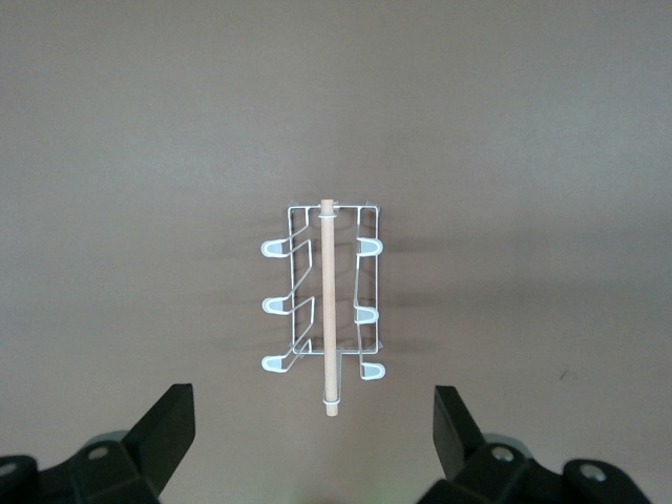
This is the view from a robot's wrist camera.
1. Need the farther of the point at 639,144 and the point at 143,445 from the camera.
The point at 639,144
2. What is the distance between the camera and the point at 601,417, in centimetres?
65.0 cm
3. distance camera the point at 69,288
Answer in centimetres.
64.3 cm
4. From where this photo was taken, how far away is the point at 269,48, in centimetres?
57.8 cm
